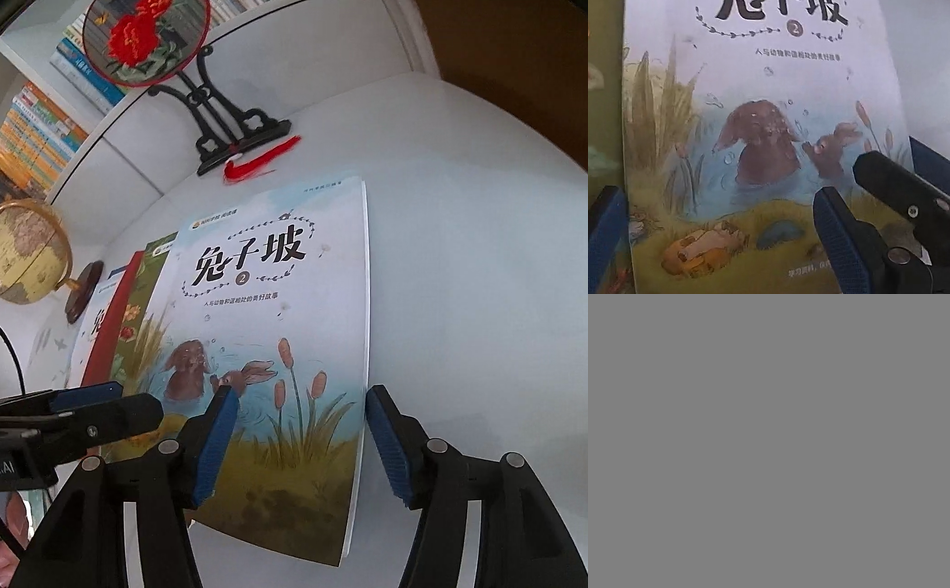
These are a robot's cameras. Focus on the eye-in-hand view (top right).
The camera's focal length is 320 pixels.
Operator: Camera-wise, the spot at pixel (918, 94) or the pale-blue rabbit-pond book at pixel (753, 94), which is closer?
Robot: The nearer one is the pale-blue rabbit-pond book at pixel (753, 94).
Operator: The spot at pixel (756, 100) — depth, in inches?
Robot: I'd estimate 5.8 in.
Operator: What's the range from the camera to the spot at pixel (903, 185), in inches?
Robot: Estimated at 5.3 in.
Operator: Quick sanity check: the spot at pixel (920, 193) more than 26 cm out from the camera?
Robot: no
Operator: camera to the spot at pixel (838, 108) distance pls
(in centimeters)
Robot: 16.9 cm from the camera.
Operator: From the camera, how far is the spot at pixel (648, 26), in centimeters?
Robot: The depth is 12.9 cm.
